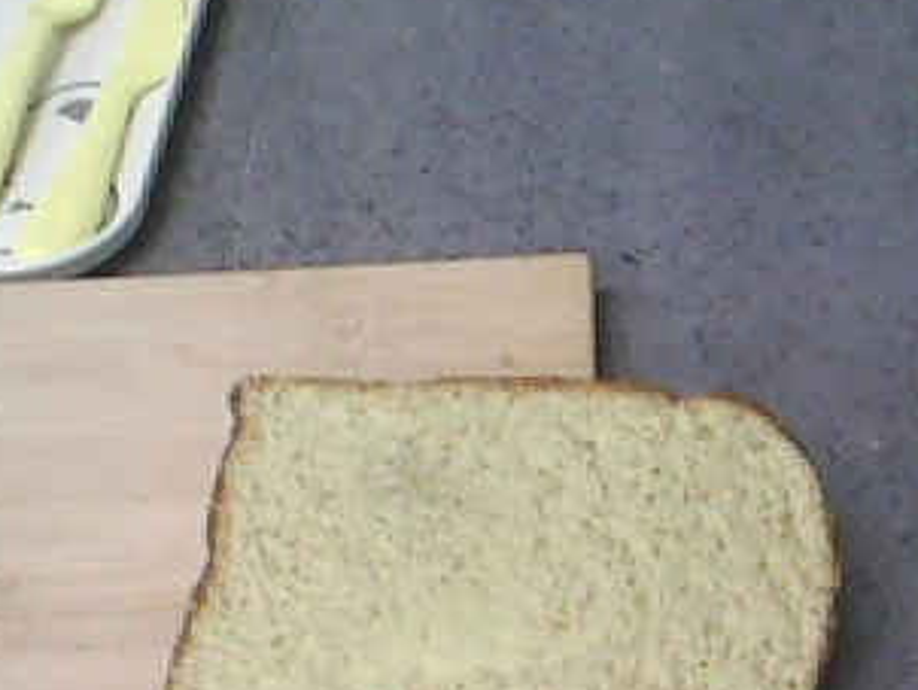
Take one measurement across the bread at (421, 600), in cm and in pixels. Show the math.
Actual size ~ 13.8 cm
Edge pixels: (193, 600), (834, 600)
Size in the image = 834 - 193 = 641 px
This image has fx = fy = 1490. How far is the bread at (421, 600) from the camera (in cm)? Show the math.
Distance = focal length * actual size / size in the image = 1490 * 13.8 / 641 = 32.1 cm
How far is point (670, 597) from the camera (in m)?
0.316
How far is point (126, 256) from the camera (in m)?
0.454
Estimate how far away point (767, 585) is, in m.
0.316
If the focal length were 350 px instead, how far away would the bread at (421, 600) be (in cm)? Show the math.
Distance = focal length * actual size / size in the image = 350 * 13.8 / 641 = 7.5 cm
